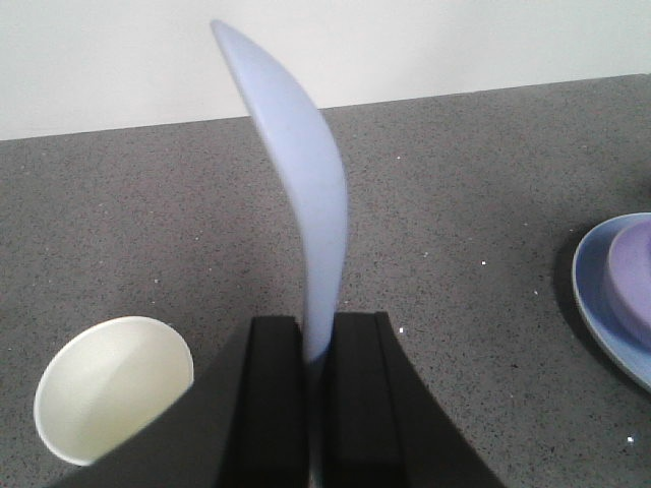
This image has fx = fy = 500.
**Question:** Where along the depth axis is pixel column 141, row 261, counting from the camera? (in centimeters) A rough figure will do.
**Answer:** 51 cm

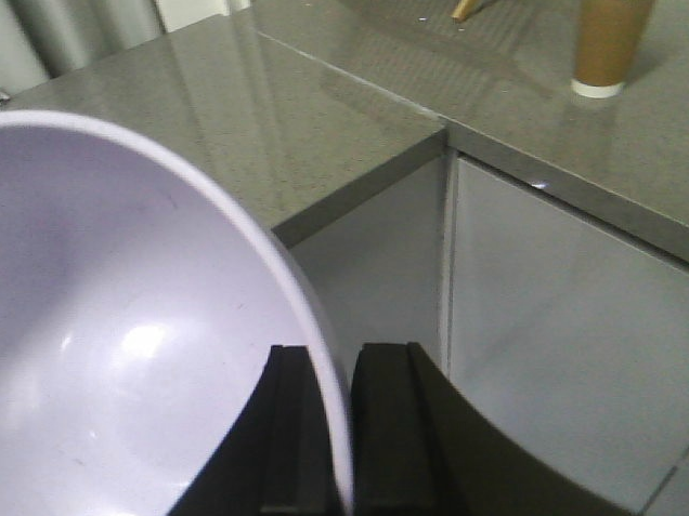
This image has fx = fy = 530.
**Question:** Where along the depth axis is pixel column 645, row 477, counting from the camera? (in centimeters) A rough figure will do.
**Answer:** 79 cm

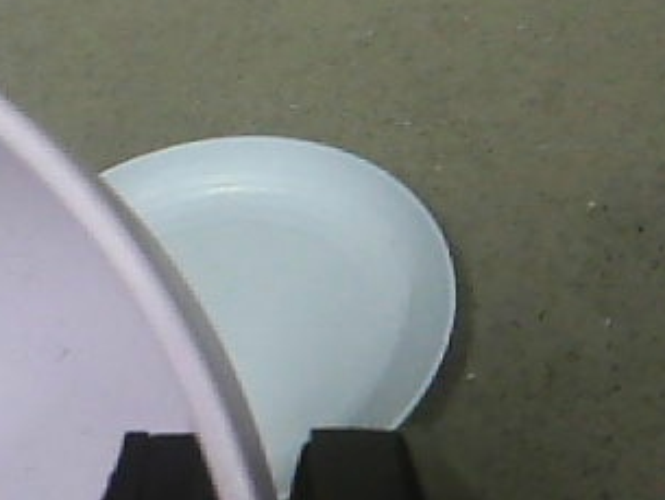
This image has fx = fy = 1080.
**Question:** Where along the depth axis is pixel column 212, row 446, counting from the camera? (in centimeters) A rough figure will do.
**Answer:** 10 cm

